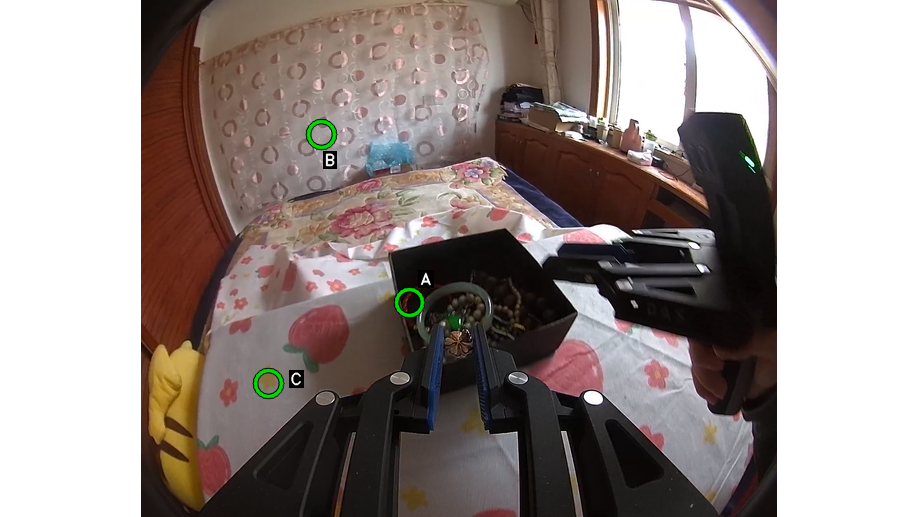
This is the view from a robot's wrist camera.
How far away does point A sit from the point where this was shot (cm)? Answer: That's 23.8 centimetres.
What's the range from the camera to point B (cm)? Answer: That's 140.6 centimetres.
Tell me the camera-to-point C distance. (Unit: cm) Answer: Close to 16.9 centimetres.
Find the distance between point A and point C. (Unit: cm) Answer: About 17.7 centimetres apart.
